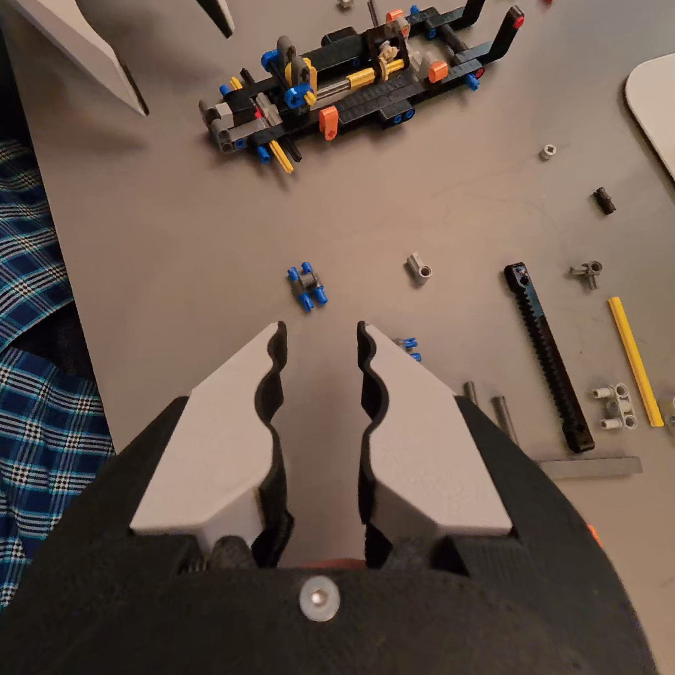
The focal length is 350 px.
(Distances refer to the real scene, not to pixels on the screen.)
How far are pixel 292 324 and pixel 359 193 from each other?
8.7 cm

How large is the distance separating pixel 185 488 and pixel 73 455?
15.2 centimetres

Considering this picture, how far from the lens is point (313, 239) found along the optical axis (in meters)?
0.20

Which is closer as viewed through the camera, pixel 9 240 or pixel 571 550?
pixel 571 550

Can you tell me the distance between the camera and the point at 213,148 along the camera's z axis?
0.20 meters

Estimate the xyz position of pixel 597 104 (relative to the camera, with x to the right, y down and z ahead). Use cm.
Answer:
(16.5, -14.8, 23.9)

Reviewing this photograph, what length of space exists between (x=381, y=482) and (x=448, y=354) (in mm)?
129

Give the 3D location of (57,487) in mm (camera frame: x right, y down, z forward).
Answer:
(-141, 75, 164)

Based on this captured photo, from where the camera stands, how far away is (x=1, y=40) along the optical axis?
231 millimetres

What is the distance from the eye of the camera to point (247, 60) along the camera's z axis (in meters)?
0.22

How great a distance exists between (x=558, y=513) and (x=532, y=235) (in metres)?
0.19

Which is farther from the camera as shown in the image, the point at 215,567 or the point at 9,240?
the point at 9,240

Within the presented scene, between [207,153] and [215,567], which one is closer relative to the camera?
[215,567]

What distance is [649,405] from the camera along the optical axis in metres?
0.19

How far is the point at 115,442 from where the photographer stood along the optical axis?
15.6 centimetres

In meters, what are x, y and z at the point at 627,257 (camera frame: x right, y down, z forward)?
(0.168, -0.046, 0.212)

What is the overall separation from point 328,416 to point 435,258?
10.6 centimetres

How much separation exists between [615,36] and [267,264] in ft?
0.94

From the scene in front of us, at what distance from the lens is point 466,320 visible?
192 millimetres

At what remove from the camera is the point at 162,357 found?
170mm

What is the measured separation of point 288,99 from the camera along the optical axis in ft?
0.60
